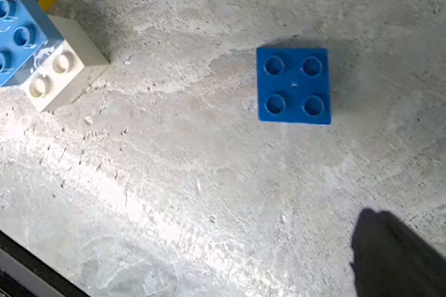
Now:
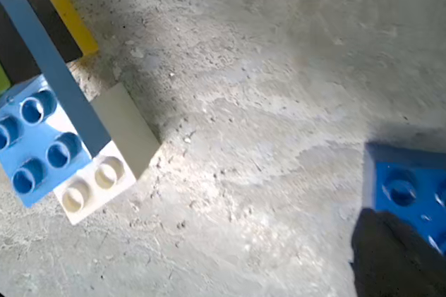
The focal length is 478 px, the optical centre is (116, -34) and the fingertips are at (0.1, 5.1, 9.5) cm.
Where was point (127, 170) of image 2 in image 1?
[78, 61]
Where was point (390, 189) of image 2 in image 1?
[267, 64]
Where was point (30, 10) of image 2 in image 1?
out of view
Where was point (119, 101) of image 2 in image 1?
[74, 30]
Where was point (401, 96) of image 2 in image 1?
[280, 8]
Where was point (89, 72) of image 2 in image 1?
[50, 12]
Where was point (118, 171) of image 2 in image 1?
[71, 61]
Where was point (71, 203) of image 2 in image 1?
[35, 92]
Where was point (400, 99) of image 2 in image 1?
[280, 11]
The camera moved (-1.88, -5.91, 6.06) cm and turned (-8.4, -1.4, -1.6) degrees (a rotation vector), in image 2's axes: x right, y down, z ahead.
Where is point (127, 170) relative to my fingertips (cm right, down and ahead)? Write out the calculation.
Match in image 1: (78, 61)
Lens distortion: small
Without the rotation = (78, 61) rotated by (8.4, 1.4, 1.6) degrees = (89, -11)
Parallax in y = -11 - 170 = -181 px
Pixels from centre = -11 - (-34) = 23 px
Depth = (focal length * move down - pixels from centre * move ahead) / parallax = (478 * (-5.91) - 23 * 6.06) / (-181) = (-2824.98 - 139.38) / (-181) = -2964.36 / (-181) = 16.4 cm
Right of the camera ≈ 0.4 cm
Down from the camera ≈ 6.5 cm
From the fingertips = (right, down, depth) - fingertips = (0.4, 6.5, 16.4) - (0.1, 5.1, 9.5) = (0.3, 1.4, 6.9) cm
Would closing now pinch that exact spot? no
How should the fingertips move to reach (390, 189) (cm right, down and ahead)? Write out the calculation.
Match in image 1: (267, 64)
Lens distortion: small
Without the rotation = (267, 64) rotated by (8.4, 1.4, 1.6) degrees = (275, -3)
Parallax in y = -3 - 189 = -192 px
Pixels from centre = -3 - (-34) = 31 px
Depth = (focal length * move down - pixels from centre * move ahead) / parallax = (478 * (-5.91) - 31 * 6.06) / (-192) = (-2824.98 - 187.86) / (-192) = -3012.84 / (-192) = 15.7 cm
Right of the camera ≈ 9.0 cm
Down from the camera ≈ 6.8 cm
From the fingertips = (right, down, depth) - fingertips = (9.0, 6.8, 15.7) - (0.1, 5.1, 9.5) = (8.9, 1.7, 6.2) cm
Would closing now pinch that exact spot? no
